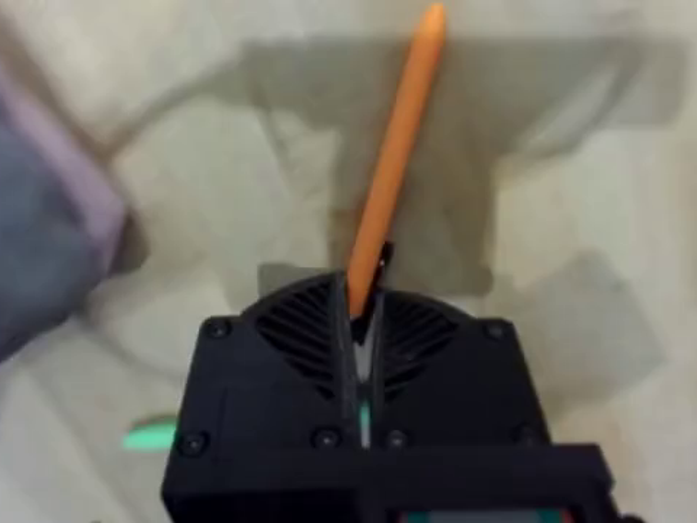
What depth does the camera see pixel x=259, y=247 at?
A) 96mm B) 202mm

B)

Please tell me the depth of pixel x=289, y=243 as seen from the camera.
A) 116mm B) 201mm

B)

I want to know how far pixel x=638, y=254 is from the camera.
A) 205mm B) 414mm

A)

